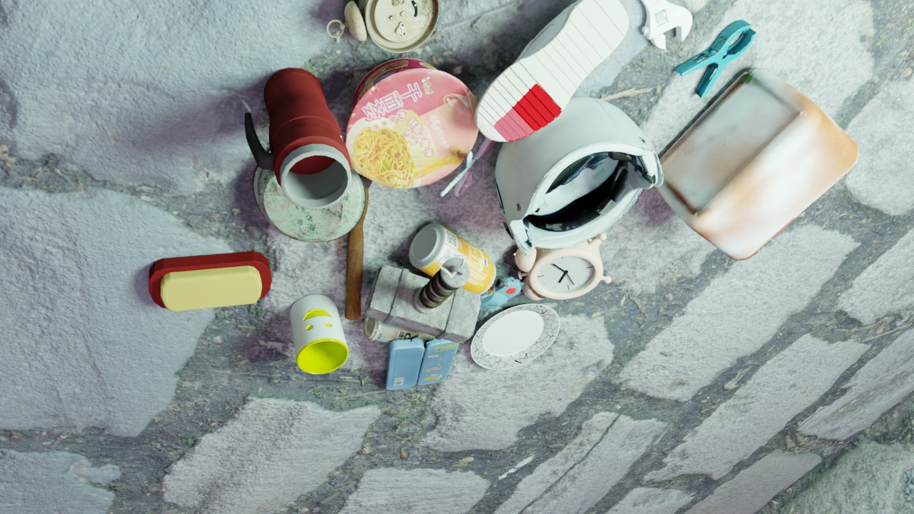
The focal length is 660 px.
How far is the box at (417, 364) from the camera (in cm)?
122.1
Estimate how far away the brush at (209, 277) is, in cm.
98.1
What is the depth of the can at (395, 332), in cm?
117.0
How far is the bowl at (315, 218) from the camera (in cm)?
89.9
